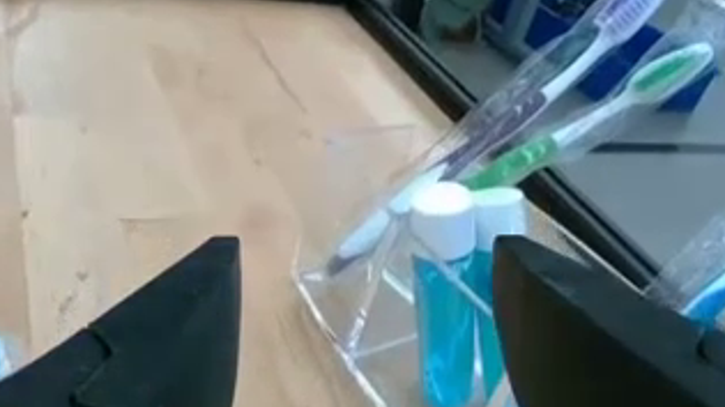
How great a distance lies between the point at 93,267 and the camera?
0.327 meters

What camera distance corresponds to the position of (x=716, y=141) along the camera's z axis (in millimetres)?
3035

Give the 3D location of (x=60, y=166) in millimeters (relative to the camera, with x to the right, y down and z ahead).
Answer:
(-159, -19, 379)

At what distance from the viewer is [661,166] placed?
2.737m

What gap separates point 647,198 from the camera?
2506 mm

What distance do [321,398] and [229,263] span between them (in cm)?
22.4

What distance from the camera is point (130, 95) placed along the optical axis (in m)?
0.457

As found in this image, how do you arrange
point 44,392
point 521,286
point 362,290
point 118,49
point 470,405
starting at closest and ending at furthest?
point 44,392 → point 521,286 → point 470,405 → point 362,290 → point 118,49

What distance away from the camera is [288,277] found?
36.1 cm

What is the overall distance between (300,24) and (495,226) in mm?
394

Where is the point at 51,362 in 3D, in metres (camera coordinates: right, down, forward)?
(-0.028, 0.014, 0.066)

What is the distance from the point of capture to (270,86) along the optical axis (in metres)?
0.521

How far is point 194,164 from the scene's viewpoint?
0.415 m

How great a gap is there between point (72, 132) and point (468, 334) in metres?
0.249

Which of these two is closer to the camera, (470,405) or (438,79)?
(470,405)

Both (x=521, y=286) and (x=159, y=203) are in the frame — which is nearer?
(x=521, y=286)

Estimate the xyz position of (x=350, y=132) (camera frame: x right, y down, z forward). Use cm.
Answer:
(-0.9, -4.8, 49.5)

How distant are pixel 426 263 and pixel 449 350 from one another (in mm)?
39

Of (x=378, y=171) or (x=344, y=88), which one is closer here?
(x=378, y=171)

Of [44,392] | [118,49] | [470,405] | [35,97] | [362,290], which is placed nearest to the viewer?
[44,392]

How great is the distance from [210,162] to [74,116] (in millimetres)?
87

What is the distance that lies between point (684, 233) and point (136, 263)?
2.311m

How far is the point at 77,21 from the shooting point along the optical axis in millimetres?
522
